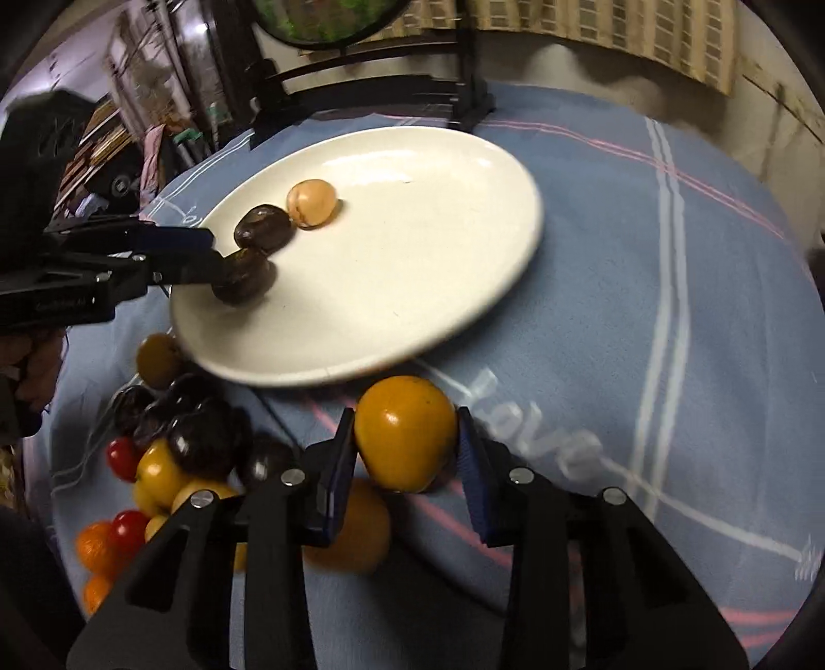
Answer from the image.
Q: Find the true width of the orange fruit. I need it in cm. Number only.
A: 3.6
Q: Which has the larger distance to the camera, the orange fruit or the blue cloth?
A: blue cloth
